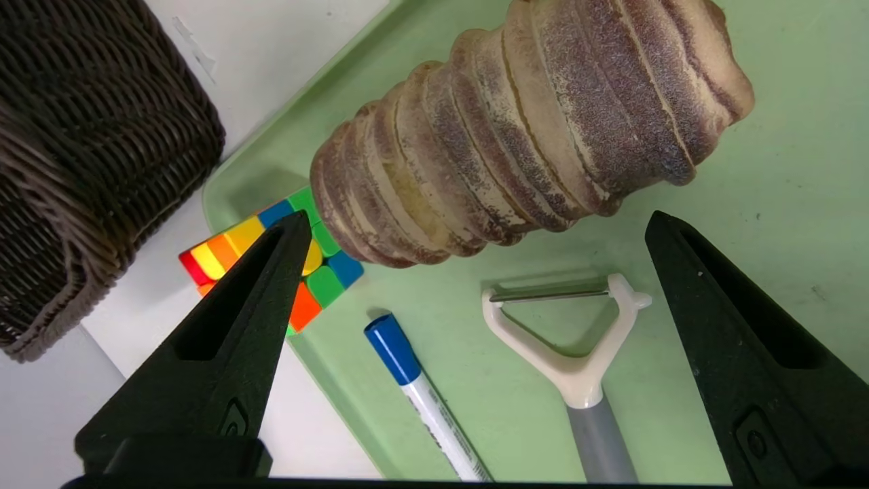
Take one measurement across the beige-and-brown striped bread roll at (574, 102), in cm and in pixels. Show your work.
Physical size ~ 13.8 cm
Edges: (312, 188), (732, 52)
Size in pixels = sqrt((732 - 312)**2 + (188 - 52)**2) = 441 px
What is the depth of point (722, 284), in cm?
9.1
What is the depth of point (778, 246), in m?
0.140
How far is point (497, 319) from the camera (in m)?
0.202
